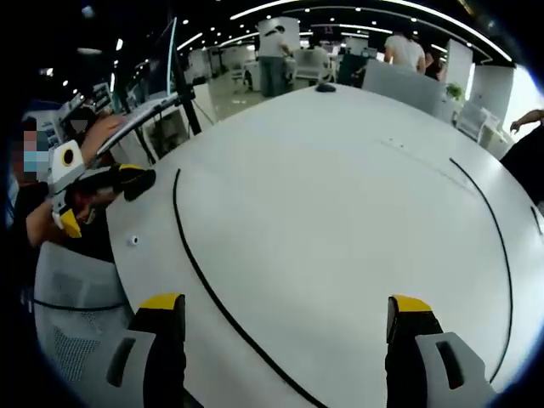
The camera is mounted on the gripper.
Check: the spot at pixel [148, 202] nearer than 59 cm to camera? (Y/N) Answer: Y
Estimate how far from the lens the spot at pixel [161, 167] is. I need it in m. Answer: I'd estimate 0.383 m.
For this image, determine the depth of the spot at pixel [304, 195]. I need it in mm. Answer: That's 271 mm.
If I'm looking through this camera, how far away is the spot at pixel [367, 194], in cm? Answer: It's roughly 26.1 cm from the lens.
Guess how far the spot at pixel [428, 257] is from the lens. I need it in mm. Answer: I'd estimate 178 mm.
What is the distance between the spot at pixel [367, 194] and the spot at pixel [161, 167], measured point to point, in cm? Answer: Straight line: 46.7 cm.
